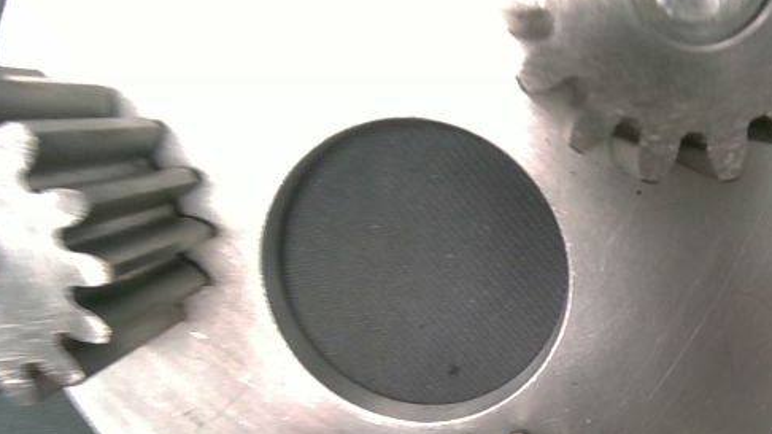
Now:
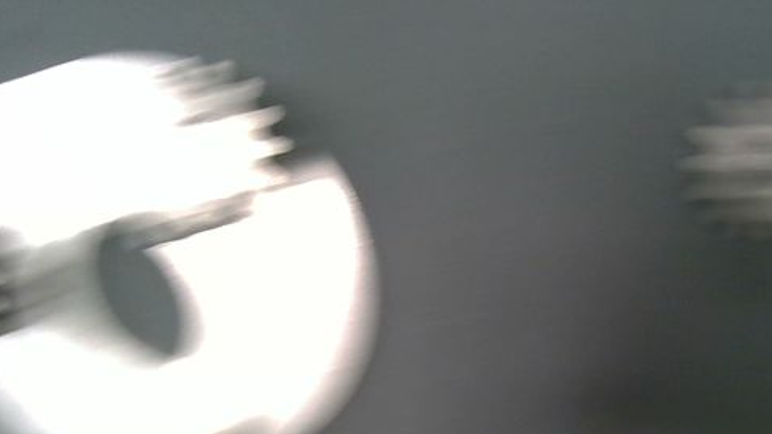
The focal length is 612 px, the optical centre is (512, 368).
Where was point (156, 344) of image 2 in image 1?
[419, 386]
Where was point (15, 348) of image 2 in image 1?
[161, 376]
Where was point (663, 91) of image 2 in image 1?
out of view
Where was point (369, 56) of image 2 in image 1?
out of view
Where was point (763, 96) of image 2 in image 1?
out of view
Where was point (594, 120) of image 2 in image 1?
out of view
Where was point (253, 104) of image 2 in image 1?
out of view
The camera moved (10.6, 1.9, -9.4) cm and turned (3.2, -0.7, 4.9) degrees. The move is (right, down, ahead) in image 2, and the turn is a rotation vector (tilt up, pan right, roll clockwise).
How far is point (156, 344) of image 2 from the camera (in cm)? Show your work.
Same point in image 1: (419, 386)
Lens distortion: small
With the camera's turn undone = (419, 386) rotated by (-3.2, 0.7, -4.9) degrees = (430, 428)
Parallax in x = 430 - 156 = 274 px
Pixels from centre = 430 - 512 = -82 px
Depth = (focal length * move right - pixels from centre * move ahead) / parallax = (612 * 10.6 - (-82) * (-9.4)) / 274 = (6487.2 - 770.8) / 274 = 5716.4 / 274 = 20.9 cm
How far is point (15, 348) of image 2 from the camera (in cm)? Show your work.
Same point in image 1: (161, 376)
Lens distortion: small
With the camera's turn undone = (161, 376) rotated by (-3.2, 0.7, -4.9) degrees = (173, 440)
Parallax in x = 173 - 15 = 158 px
Pixels from centre = 173 - 512 = -339 px
Depth = (focal length * move right - pixels from centre * move ahead) / parallax = (612 * 10.6 - (-339) * (-9.4)) / 158 = (6487.2 - 3186.6) / 158 = 3300.6 / 158 = 20.9 cm
